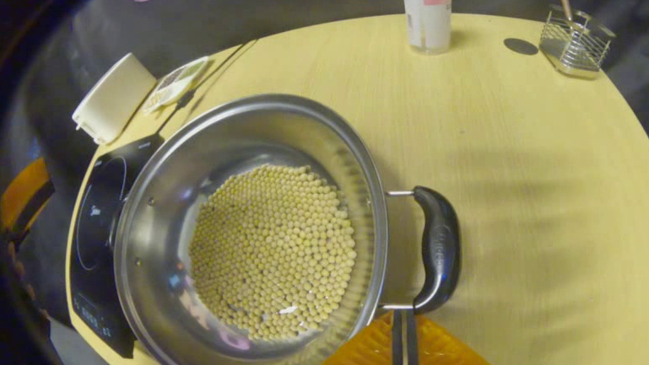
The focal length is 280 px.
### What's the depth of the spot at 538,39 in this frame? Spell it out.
thirty-one centimetres

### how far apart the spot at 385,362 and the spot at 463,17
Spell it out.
fifty-nine centimetres

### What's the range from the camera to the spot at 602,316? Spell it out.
eleven centimetres

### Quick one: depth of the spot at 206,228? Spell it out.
twenty-eight centimetres

